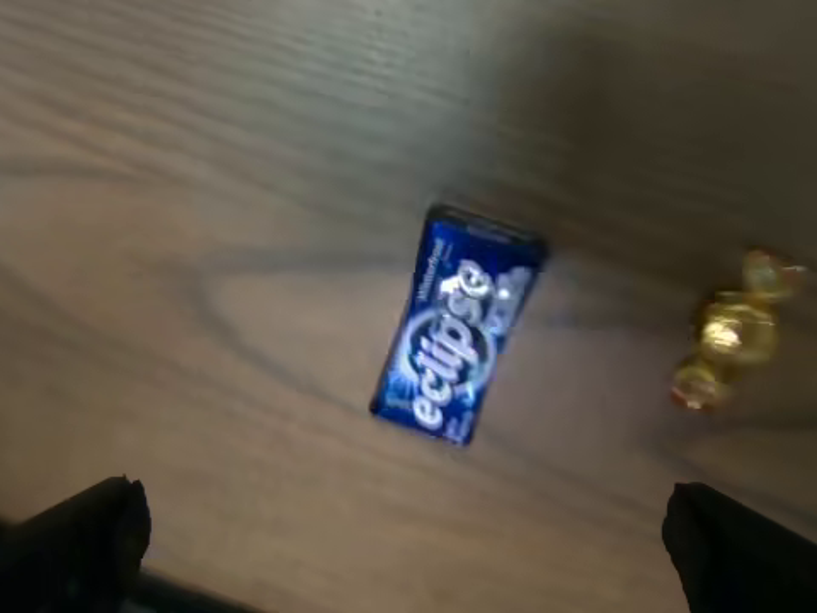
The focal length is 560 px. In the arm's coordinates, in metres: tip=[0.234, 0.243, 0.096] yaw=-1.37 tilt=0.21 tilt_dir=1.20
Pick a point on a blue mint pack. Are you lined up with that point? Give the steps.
Blue mint pack: pixel (457, 348)
Where the gripper would land: (470, 296)
Error right in the picture: about -0.004 m
Error up in the picture: about -0.020 m
Picture right, in the arm's axes = (cos(yaw), sin(yaw)) = (cos(-1.37), sin(-1.37)) = (0.199, -0.980)
Picture up, in the arm's axes = (-sin(yaw), cos(yaw)) = (0.980, 0.199)
Move = error right * picture right + error up * picture up = -0.004 * (0.199, -0.980) + (-0.020) * (0.980, 0.199) = (-0.020, 0.000) m
Target = tip + move = (0.234, 0.243) + (-0.020, 0.000) = (0.214, 0.243) m
Distance to move = sqrt((-0.020)^2 + 0.000^2) = 0.02000 m
Lined up (within 0.02 m)? 0.02000 >= 0.02, so no
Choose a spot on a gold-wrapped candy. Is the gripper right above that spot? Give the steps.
Gold-wrapped candy: pixel (736, 329)
Where the gripper would land: (470, 296)
Error right in the picture: about 0.083 m
Error up in the picture: about -0.003 m
Picture right, in the arm's axes = (cos(yaw), sin(yaw)) = (cos(-1.37), sin(-1.37)) = (0.199, -0.980)
Picture up, in the arm's axes = (-sin(yaw), cos(yaw)) = (0.980, 0.199)
Move = error right * picture right + error up * picture up = 0.083 * (0.199, -0.980) + (-0.003) * (0.980, 0.199) = (0.014, -0.082) m
Target = tip + move = (0.234, 0.243) + (0.014, -0.082) = (0.248, 0.161) m
Distance to move = sqrt(0.014^2 + (-0.082)^2) = 0.083 m
Lined up (within 0.02 m)? 0.083 >= 0.02, so no
